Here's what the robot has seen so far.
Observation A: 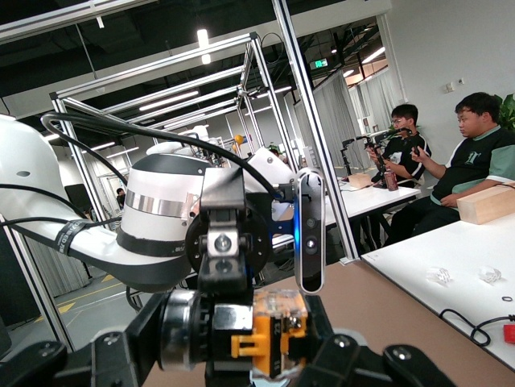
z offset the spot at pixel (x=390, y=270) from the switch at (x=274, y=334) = 941 mm.
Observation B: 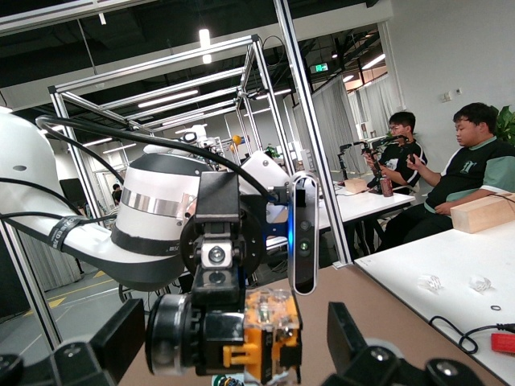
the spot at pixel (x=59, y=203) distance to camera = 432 mm.
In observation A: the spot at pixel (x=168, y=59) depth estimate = 1693 mm.
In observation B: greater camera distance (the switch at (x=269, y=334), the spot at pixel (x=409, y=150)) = The spot at pixel (x=409, y=150).
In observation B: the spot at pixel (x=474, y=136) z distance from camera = 1978 mm.
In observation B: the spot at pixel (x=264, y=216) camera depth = 280 mm.
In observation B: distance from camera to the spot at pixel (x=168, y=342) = 163 mm.
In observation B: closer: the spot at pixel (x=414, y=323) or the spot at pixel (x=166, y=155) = The spot at pixel (x=166, y=155).
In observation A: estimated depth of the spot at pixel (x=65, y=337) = 1148 mm.
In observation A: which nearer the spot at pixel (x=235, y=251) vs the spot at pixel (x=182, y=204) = The spot at pixel (x=235, y=251).
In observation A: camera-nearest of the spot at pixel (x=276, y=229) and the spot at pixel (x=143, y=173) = The spot at pixel (x=276, y=229).
